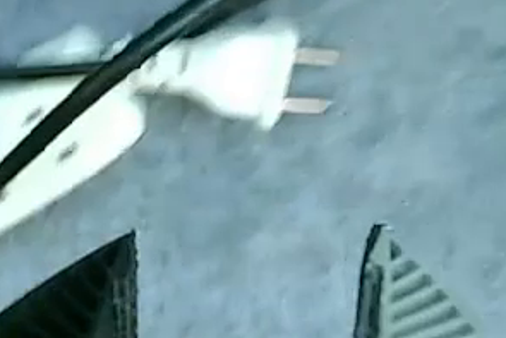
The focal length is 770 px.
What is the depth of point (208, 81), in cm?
17.7
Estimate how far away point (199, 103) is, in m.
0.193
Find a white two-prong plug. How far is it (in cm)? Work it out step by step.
Pixel: (234, 69)
Endpoints: (223, 115), (250, 28)
Span in the image = √((250 − 223)² + (115 − 28)²) = 91 px
Real span ≈ 2.1 cm
Depth = focal length × real span / span in the image = 770 × 2.1 / 91 = 17.8 cm
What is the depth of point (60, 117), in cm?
17.0
